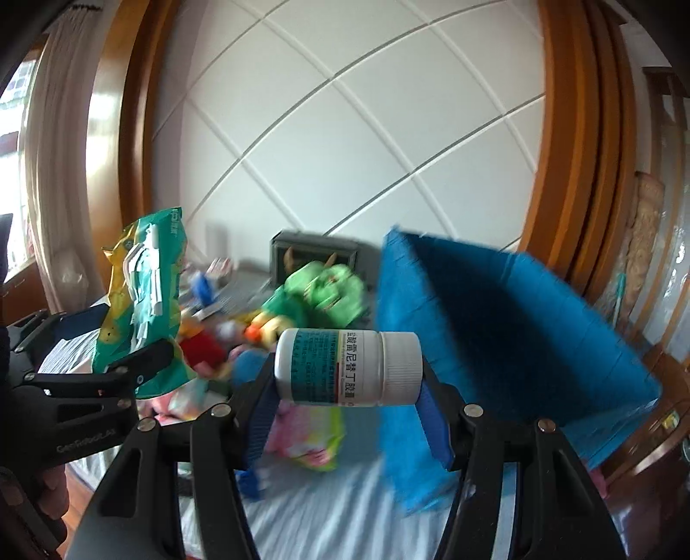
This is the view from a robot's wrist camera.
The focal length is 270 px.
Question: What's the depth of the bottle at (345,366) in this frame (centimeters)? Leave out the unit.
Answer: 10

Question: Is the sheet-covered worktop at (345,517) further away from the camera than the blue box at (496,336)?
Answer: No

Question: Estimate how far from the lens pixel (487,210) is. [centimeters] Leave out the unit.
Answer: 81

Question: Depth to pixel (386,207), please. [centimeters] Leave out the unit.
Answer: 86

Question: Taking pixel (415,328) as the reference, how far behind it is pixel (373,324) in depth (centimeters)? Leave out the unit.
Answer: 49

